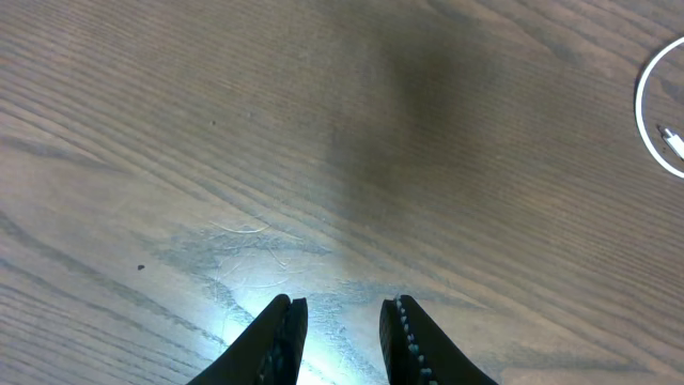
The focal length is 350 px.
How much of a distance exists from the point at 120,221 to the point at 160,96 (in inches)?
3.40

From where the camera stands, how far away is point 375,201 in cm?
22.9

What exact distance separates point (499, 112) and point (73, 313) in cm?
30.9

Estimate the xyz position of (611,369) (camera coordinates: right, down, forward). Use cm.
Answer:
(17.4, 11.5, 22.4)

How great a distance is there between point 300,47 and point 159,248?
0.534 ft

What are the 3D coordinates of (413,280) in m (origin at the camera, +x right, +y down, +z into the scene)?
(0.045, 0.057, 0.226)

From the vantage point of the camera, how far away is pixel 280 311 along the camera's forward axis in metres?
0.08

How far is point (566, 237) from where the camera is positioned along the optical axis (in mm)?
231

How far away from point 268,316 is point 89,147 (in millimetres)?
220

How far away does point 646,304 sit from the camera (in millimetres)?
228

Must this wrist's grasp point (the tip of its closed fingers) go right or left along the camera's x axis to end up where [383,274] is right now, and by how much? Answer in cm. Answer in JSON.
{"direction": "right", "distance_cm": 2.6}

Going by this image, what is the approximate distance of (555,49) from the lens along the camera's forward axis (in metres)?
0.24

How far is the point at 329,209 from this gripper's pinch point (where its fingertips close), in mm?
135

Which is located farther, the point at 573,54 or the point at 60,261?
the point at 573,54

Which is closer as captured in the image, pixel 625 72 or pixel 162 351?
pixel 162 351

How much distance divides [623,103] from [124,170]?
1.125 feet

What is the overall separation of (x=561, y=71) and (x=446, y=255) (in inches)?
6.01

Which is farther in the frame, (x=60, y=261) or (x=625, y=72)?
(x=625, y=72)

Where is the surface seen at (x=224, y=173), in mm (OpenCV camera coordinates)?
(-79, -13, 228)

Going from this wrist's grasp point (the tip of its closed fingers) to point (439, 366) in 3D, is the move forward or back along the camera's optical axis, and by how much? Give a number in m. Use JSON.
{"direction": "back", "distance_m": 0.036}

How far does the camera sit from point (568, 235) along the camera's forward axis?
0.23 meters

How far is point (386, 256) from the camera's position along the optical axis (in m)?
0.23

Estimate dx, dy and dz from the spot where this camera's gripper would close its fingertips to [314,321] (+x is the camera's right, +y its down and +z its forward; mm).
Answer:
(-18, 48, 127)

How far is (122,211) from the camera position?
224 millimetres

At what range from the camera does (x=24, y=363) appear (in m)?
0.22
